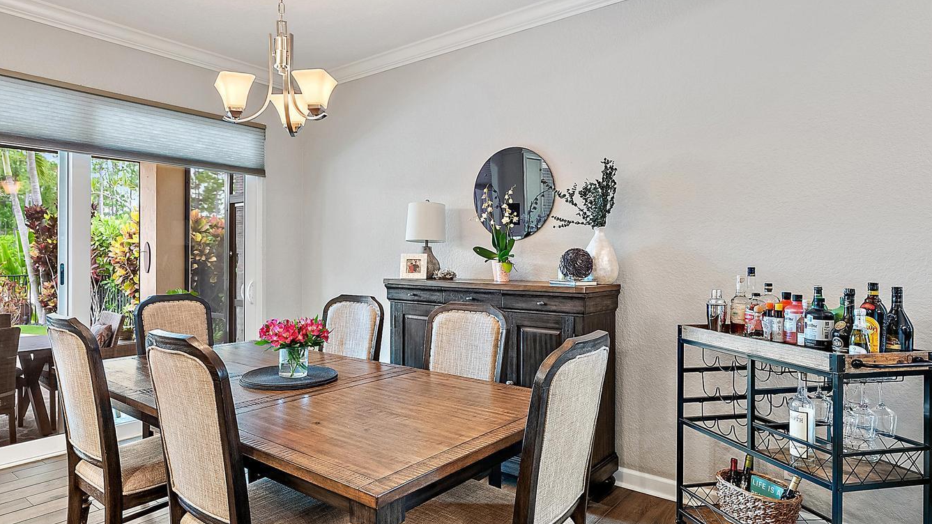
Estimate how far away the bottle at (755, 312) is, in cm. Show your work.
Edge pixels: (755, 293), (753, 336)
Physical size: about 18.1 cm
Apparent size = sqrt((755 - 753)^2 + (336 - 293)^2) = 43 px
Focal length: about 540 px
Distance = focal length * physical size / apparent size = 540 * 18.1 / 43 = 227.3 cm
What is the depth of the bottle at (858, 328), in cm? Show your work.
Edge pixels: (857, 308), (859, 353)
Physical size: about 15.5 cm
Apparent size = sqrt((859 - 857)^2 + (353 - 308)^2) = 45 px
Distance = focal length * physical size / apparent size = 540 * 15.5 / 45 = 186.0 cm
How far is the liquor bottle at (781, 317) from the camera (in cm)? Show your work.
Edge pixels: (785, 290), (777, 341)
Physical size: about 20.4 cm
Apparent size = sqrt((785 - 777)^2 + (341 - 290)^2) = 52 px
Distance = focal length * physical size / apparent size = 540 * 20.4 / 52 = 211.8 cm
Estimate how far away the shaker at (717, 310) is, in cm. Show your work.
Edge pixels: (717, 288), (717, 331)
Physical size: about 19.0 cm
Apparent size = 331 - 288 = 43 px
Distance = focal length * physical size / apparent size = 540 * 19.0 / 43 = 238.6 cm
